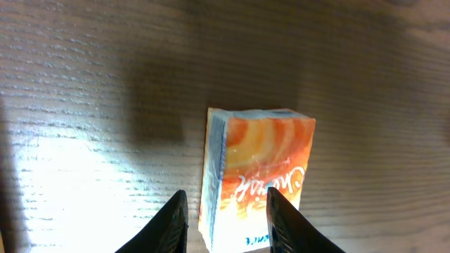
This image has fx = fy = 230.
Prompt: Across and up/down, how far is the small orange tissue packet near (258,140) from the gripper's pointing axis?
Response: right by 0.016 m and up by 0.022 m

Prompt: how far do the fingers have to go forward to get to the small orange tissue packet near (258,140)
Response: roughly 0.020 m

